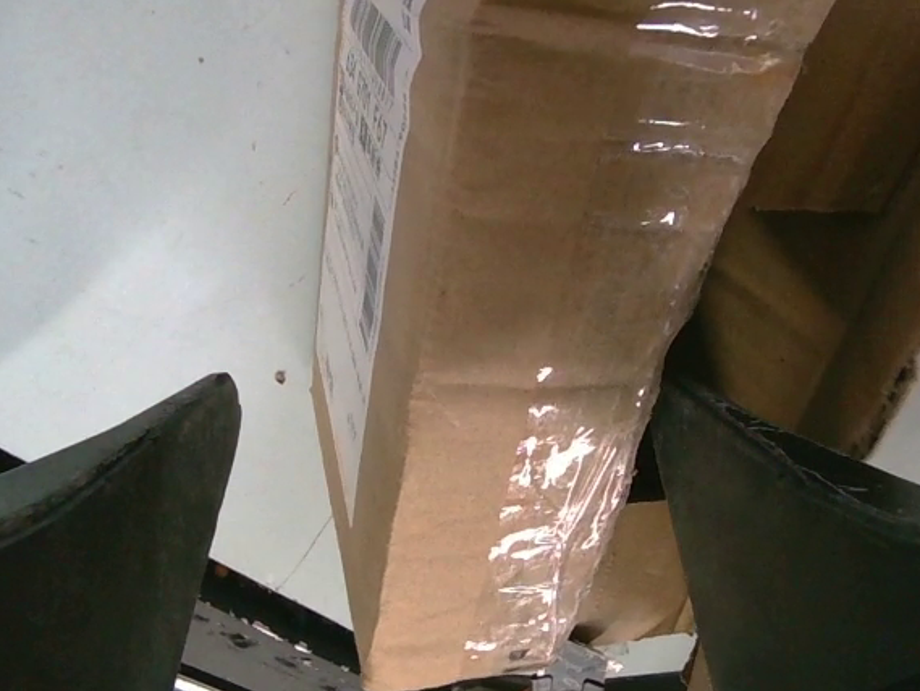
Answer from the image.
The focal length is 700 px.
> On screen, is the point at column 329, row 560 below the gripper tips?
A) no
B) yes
B
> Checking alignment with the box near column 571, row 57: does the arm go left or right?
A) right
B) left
A
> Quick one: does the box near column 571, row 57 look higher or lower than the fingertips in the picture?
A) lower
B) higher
B
